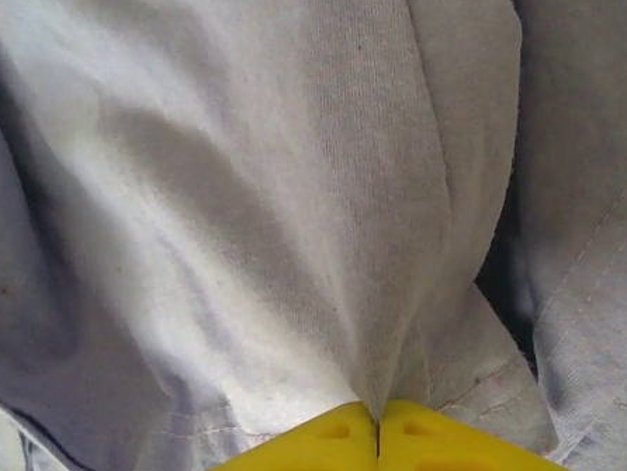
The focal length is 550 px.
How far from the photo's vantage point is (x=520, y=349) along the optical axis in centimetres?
13.9

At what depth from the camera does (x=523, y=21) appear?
119 mm

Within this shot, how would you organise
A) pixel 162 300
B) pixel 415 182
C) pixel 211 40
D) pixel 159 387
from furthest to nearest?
1. pixel 159 387
2. pixel 162 300
3. pixel 211 40
4. pixel 415 182

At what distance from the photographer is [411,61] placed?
0.112 metres

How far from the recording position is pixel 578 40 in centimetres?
11.4

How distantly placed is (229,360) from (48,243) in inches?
3.97

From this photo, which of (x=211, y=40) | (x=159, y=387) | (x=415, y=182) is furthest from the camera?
(x=159, y=387)

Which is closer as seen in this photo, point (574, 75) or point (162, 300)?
point (574, 75)

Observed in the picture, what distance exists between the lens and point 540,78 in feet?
0.394

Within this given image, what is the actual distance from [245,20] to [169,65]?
37 millimetres

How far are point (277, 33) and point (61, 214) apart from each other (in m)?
0.135

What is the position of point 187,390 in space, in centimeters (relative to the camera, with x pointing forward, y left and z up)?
(21.0, 4.6, -5.7)

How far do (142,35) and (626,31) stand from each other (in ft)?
0.440

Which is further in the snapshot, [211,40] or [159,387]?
[159,387]

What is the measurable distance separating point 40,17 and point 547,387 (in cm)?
20.0

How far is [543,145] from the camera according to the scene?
12.3 cm

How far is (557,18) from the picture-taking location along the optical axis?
115 mm

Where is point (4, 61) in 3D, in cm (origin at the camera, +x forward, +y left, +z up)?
(21.9, 11.8, 6.7)

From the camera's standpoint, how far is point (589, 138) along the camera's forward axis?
0.118m

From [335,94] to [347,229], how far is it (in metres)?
0.029

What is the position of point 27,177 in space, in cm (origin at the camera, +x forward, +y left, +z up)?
(23.3, 11.5, 2.3)

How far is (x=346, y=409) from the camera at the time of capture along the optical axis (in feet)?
0.285

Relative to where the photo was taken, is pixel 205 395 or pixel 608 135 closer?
pixel 608 135
